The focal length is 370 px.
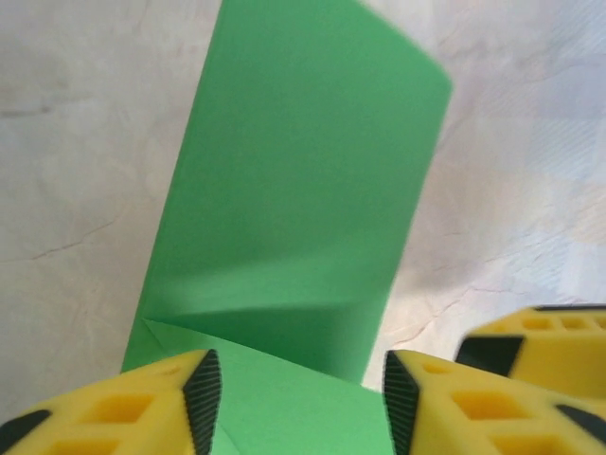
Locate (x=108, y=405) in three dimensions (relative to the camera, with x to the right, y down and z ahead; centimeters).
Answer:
(-3.6, 3.3, 7.0)

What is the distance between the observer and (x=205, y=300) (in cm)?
10.2

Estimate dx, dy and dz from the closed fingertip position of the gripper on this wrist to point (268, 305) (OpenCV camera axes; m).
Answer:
(-0.010, -0.011, 0.024)

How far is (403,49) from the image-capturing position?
128 mm

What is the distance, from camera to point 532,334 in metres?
0.13

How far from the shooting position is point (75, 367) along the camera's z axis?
85 millimetres

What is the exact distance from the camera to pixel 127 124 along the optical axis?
3.13 inches

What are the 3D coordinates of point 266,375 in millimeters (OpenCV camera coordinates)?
(-10, 48, 122)

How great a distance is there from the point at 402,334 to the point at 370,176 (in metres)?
0.08

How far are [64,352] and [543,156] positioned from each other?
26.1 centimetres

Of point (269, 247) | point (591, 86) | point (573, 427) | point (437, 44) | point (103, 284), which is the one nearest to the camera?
point (573, 427)

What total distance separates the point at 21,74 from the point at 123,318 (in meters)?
0.06

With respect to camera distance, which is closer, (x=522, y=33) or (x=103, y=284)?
(x=103, y=284)

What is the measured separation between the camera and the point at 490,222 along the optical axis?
0.666 ft

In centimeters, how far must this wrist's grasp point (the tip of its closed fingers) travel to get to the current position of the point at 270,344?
3.1

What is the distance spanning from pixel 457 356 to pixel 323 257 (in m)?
0.07

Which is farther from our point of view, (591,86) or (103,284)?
(591,86)

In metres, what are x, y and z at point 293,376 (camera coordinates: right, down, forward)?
(-0.002, 0.052, 0.131)

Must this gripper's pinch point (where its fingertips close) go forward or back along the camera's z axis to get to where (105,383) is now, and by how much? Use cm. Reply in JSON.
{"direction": "back", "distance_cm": 2.1}

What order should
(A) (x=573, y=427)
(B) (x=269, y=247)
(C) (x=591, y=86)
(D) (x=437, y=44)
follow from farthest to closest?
(C) (x=591, y=86)
(D) (x=437, y=44)
(B) (x=269, y=247)
(A) (x=573, y=427)

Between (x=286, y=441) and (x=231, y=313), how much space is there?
0.207ft

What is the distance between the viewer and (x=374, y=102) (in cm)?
12.5

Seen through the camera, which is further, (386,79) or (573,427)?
(386,79)

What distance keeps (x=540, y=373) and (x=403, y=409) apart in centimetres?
8.2

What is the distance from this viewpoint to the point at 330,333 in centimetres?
14.0

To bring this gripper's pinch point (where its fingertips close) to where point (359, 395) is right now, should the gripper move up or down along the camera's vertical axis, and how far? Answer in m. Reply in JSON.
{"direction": "down", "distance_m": 0.037}

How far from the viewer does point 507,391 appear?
68 millimetres
